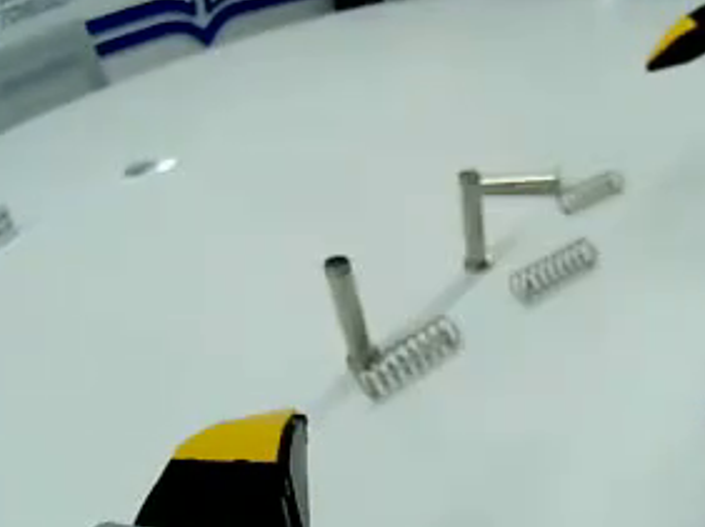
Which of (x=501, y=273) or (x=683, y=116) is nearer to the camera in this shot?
(x=501, y=273)

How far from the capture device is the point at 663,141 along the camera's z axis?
1.278ft

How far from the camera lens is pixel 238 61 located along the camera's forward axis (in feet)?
3.082

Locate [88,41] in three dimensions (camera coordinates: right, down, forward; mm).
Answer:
(-654, -468, 1063)

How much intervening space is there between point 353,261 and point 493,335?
109 mm

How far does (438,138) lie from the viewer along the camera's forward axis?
46.7cm

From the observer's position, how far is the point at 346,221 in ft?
1.226

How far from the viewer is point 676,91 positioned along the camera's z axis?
0.482m

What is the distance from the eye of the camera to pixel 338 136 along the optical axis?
51.6 centimetres

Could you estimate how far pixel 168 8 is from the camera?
2096 millimetres

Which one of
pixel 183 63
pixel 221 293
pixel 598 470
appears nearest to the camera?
pixel 598 470

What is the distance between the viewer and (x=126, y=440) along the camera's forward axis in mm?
238

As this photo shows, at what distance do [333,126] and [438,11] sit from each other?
74.2 centimetres

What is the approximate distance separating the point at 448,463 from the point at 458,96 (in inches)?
17.93

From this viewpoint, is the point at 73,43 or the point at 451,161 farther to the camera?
the point at 73,43

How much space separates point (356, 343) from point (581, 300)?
11.8 cm

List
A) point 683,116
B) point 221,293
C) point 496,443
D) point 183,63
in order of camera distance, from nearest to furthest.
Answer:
point 496,443 → point 221,293 → point 683,116 → point 183,63

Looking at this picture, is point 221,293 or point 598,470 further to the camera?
point 221,293

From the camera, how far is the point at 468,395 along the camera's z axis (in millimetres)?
226

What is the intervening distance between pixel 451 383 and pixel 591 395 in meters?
0.063

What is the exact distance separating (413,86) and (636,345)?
1.565 feet

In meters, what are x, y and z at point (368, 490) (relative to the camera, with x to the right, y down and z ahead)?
(0.002, 0.090, 0.198)

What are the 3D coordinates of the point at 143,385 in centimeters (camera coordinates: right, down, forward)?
(-11.6, 6.9, 26.9)
